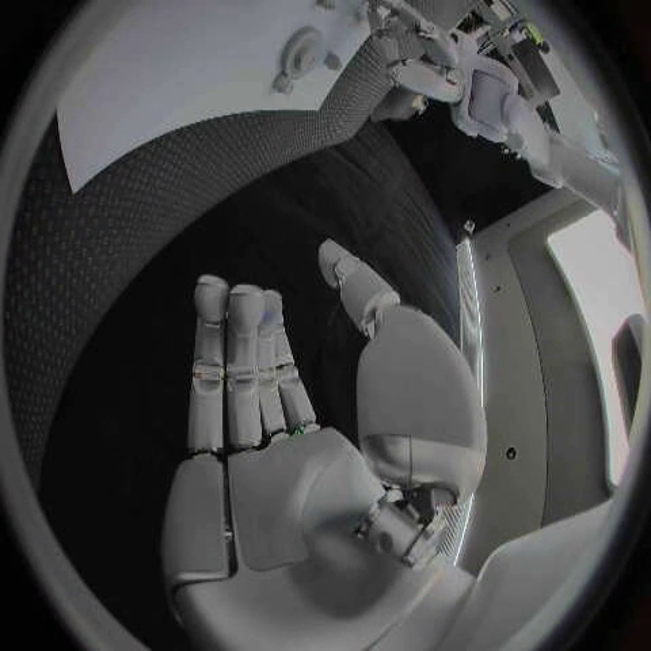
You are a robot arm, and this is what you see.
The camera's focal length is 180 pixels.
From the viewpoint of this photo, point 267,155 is 28.0 cm away.
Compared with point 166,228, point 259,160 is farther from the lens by 9.4 cm.
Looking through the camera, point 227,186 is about 24.8 cm away.
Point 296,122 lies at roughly 26.2 cm from the camera.
